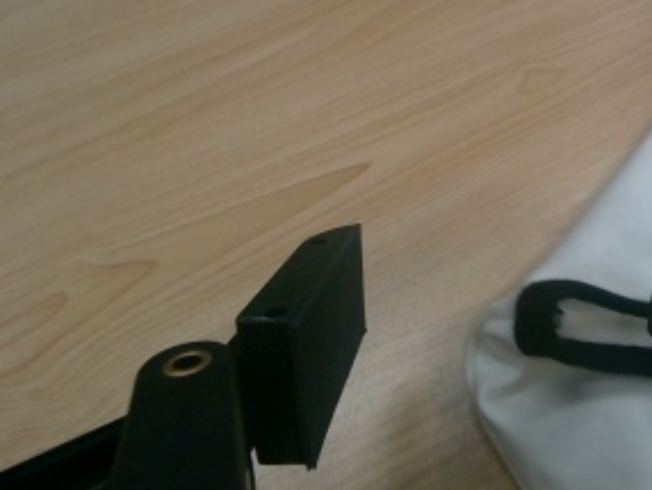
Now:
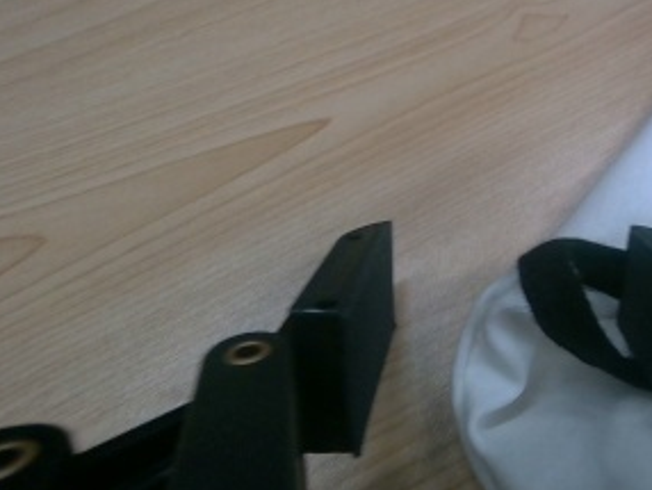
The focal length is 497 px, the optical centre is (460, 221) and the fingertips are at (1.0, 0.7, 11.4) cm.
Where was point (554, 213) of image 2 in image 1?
[553, 233]
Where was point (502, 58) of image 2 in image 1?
[509, 107]
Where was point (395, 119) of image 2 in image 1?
[422, 161]
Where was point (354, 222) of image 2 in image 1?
[392, 245]
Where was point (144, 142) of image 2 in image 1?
[227, 186]
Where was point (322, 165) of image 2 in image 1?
[365, 200]
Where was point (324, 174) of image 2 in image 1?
[367, 207]
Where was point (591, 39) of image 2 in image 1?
[584, 89]
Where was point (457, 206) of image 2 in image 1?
[473, 230]
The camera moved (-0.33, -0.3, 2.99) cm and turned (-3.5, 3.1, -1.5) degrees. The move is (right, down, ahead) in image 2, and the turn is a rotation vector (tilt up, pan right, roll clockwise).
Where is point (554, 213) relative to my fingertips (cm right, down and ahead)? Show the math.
Match in image 1: (553, 233)
Lens distortion: small
Corrected for the turn = (553, 233) rotated by (3.5, -3.1, 1.5) degrees = (525, 205)
Parallax in x = 525 − 554 = -29 px
Pixels from centre = 525 − 460 = 65 px
Depth = (focal length × move right − pixels from centre × move ahead) ÷ parallax = (497 × (-0.33) − 65 × 2.99) ÷ (-29) = (-164.01 − 194.35) ÷ (-29) = -358.36 ÷ (-29) = 12.4 cm
Right of the camera = (x − centre x) × depth ÷ focal length = (554 − 460) × 12.4 ÷ 497 = 2.3 cm
Down from the camera = (y − centre y) × depth ÷ focal length = (213 − 221) × 12.4 ÷ 497 = -0.2 cm
From the fingertips = (right, down, depth) − fingertips = (2.3, -0.2, 12.4) − (1.0, 0.7, 11.4) = (1.3, -0.9, 1.0) cm
Would closing now pinch that exact spot? maybe
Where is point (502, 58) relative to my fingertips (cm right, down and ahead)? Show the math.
Match in image 1: (509, 107)
Lens distortion: small
Corrected for the turn = (509, 107) rotated by (3.5, -3.1, 1.5) degrees = (486, 76)
Parallax in y = 76 − 58 = 18 px
Pixels from centre = 76 − 221 = -145 px
Depth = (focal length × move down − pixels from centre × move ahead) ÷ parallax = (497 × (-0.3) − (-145) × 2.99) ÷ 18 = (-149.1 − (-433.55)) ÷ 18 = 284.45 ÷ 18 = 15.8 cm
Right of the camera = (x − centre x) × depth ÷ focal length = (502 − 460) × 15.8 ÷ 497 = 1.3 cm
Down from the camera = (y − centre y) × depth ÷ focal length = (58 − 221) × 15.8 ÷ 497 = -5.2 cm
From the fingertips = (right, down, depth) − fingertips = (1.3, -5.2, 15.8) − (1.0, 0.7, 11.4) = (0.3, -5.9, 4.4) cm
Would closing now pinch that exact spot? no
